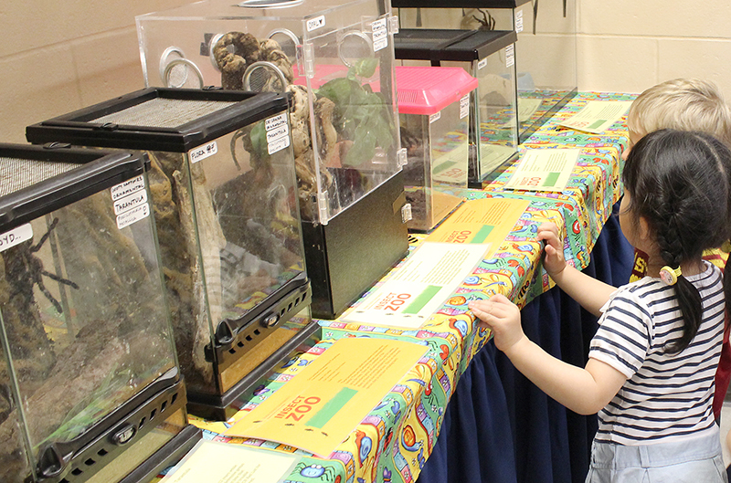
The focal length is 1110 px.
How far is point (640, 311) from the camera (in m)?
1.722
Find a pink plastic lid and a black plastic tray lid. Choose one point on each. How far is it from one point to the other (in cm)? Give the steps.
Pink plastic lid: at (430, 88), depth ≈ 216.3 cm
Black plastic tray lid: at (159, 119), depth ≈ 160.2 cm
Difference in the image plane ≈ 44.2 cm
Depth difference = 216.3 − 160.2 = 56.1 cm
Distance = √(difference in the image plane² + depth difference²) = √(44.2² + 56.1²) = 71.4 cm
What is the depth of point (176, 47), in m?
1.791
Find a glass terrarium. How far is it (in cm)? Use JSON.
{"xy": [216, 225], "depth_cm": 156.7}
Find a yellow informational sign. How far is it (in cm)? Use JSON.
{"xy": [330, 393], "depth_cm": 161.4}
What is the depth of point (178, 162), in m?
1.504
